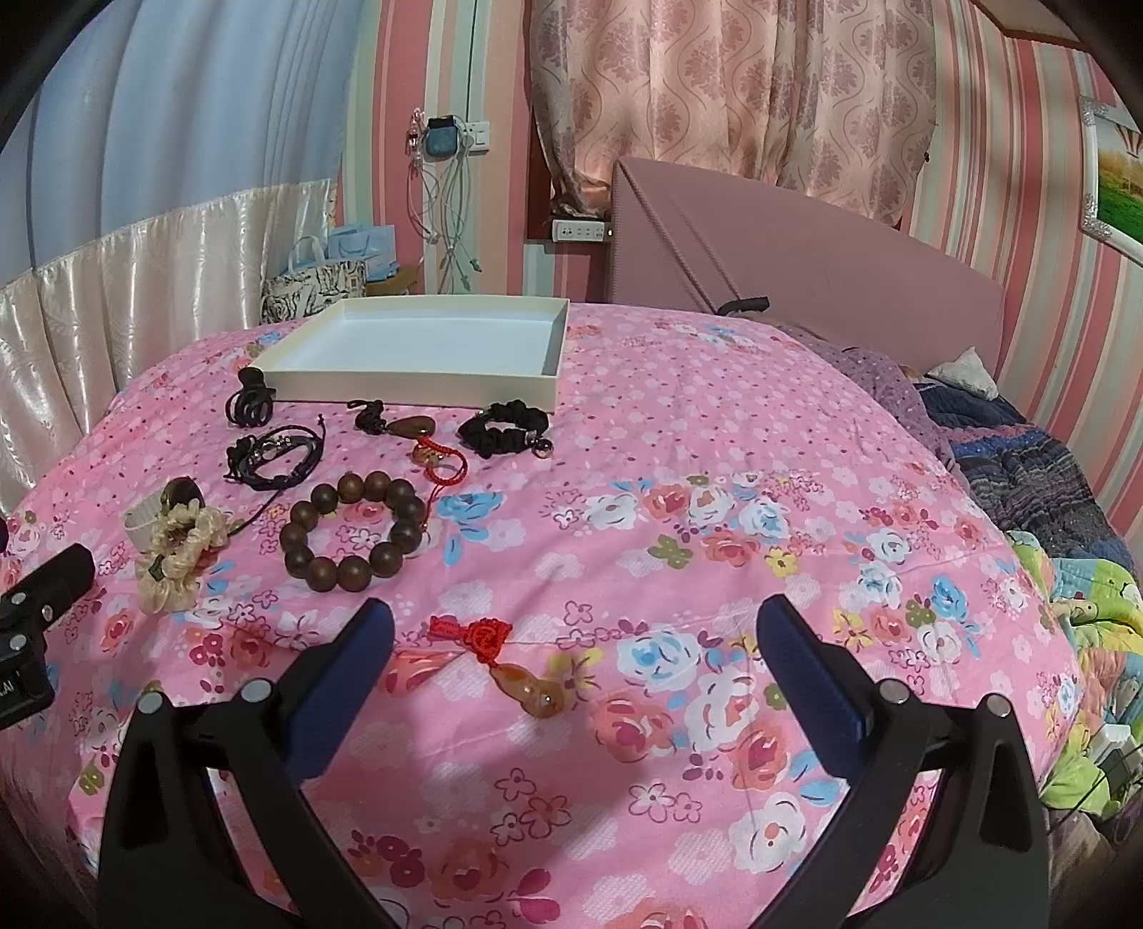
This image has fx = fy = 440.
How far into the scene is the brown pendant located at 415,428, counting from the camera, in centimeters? 32.9
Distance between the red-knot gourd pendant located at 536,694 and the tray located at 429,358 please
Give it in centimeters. 37.6
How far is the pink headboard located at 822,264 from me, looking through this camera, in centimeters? 112.2
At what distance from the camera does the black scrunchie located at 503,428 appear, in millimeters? 344
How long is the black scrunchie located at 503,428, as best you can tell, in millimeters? 71
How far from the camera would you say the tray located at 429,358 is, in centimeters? 44.8
